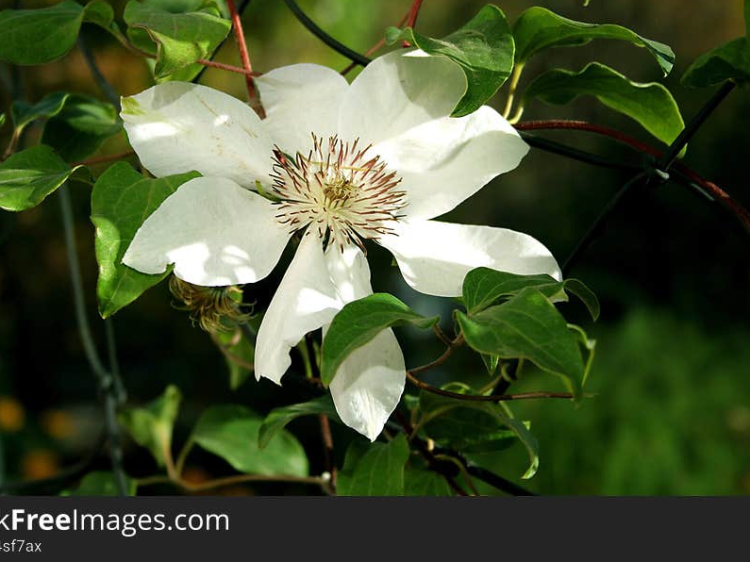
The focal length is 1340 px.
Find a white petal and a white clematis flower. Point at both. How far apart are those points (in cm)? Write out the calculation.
White petal: at (366, 363), depth ≈ 38.2 cm
White clematis flower: at (325, 197), depth ≈ 39.9 cm
Gap in the image plane ≈ 4.9 cm
Depth gap = 39.9 - 38.2 = 1.7 cm
Distance = √(gap in the image plane² + depth gap²) = √(4.9² + 1.7²) = 5.2 cm
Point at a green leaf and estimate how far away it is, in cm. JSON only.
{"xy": [24, 37], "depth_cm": 40.6}
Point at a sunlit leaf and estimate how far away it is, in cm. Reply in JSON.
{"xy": [613, 97], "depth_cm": 43.3}
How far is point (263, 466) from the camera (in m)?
0.56
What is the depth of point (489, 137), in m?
0.39
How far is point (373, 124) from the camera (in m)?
0.39
